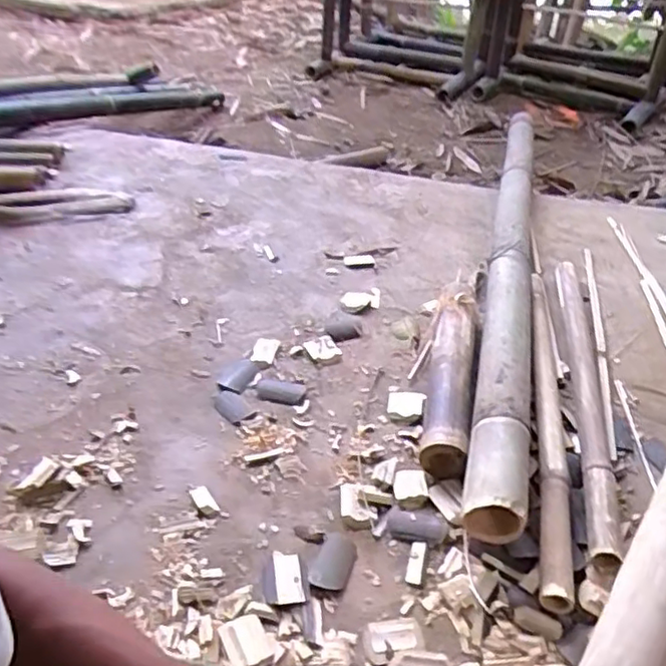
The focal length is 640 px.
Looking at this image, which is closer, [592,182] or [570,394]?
[570,394]

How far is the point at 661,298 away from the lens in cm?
113.1

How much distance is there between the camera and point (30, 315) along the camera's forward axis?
104.9 cm

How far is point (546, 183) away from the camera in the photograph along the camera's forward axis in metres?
2.012

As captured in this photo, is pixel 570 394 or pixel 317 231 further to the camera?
pixel 317 231

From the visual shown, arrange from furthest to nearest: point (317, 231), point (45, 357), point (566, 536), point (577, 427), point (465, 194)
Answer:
point (465, 194)
point (317, 231)
point (45, 357)
point (577, 427)
point (566, 536)

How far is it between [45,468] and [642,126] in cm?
229.7

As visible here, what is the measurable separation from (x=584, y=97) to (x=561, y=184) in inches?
30.39

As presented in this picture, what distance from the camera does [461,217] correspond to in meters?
1.396

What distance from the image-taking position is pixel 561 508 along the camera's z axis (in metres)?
0.714

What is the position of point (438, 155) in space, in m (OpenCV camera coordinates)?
(0.356, -0.595, 2.141)

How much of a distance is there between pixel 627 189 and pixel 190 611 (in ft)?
6.184

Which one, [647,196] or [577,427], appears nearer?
[577,427]

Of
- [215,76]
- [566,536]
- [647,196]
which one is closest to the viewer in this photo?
[566,536]

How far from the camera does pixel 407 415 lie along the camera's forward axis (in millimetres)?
884

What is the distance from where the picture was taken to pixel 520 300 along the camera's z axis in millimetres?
1004

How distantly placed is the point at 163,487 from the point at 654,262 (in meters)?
1.012

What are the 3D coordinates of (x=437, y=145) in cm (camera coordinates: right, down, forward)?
(35.6, -63.6, 216.5)

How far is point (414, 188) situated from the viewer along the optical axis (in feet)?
5.068

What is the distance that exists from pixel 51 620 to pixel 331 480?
468 mm

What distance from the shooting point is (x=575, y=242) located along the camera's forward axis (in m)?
1.301

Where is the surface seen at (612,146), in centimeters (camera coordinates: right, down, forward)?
(96.6, -64.4, 220.3)

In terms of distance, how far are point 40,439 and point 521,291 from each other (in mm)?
742
